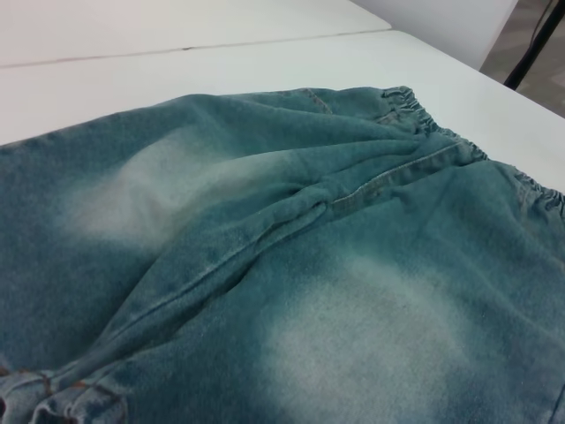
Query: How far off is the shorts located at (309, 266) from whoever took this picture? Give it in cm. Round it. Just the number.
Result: 31
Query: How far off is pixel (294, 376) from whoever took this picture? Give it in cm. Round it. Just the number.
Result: 26
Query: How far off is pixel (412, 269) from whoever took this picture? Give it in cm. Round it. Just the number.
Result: 36
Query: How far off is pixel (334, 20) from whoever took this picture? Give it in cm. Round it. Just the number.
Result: 82
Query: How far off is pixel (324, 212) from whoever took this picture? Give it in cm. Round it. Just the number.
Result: 34
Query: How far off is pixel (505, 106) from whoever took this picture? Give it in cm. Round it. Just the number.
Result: 73
